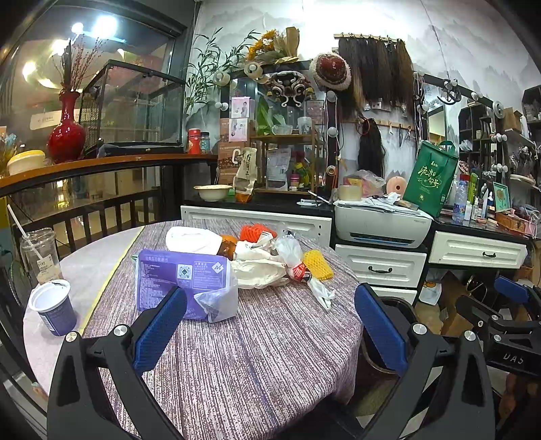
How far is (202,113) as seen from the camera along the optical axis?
1.334 metres

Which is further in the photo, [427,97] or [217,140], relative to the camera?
[217,140]

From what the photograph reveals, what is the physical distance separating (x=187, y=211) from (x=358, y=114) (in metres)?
1.095

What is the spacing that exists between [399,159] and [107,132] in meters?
1.620

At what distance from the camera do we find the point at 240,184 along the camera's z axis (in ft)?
3.245

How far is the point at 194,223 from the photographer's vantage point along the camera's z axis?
737 millimetres

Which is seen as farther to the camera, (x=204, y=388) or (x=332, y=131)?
(x=332, y=131)

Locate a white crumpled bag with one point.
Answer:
[260,270]

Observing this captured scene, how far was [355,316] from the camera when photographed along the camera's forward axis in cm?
27.3

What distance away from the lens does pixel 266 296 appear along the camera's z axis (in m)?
0.333

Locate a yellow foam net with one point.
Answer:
(316, 264)

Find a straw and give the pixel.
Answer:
(16, 221)

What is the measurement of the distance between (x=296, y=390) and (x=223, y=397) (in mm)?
74

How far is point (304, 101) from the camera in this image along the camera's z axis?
3.394ft

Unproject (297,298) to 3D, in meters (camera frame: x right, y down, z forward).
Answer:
(0.043, 0.118, 0.328)

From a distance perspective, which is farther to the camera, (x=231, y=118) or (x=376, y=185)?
(x=231, y=118)

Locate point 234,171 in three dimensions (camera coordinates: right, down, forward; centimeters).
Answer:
(-22.0, -33.4, 119.6)

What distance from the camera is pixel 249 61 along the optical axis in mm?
1016

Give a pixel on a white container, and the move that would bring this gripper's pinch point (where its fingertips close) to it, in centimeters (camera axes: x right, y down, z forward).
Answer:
(192,238), offset (-15.0, -1.2, 24.7)

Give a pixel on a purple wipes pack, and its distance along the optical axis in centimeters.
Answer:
[179,280], 25.7 centimeters

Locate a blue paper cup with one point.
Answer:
(54, 311)

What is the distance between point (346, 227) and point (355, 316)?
0.561 metres

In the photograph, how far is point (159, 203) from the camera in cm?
156.1
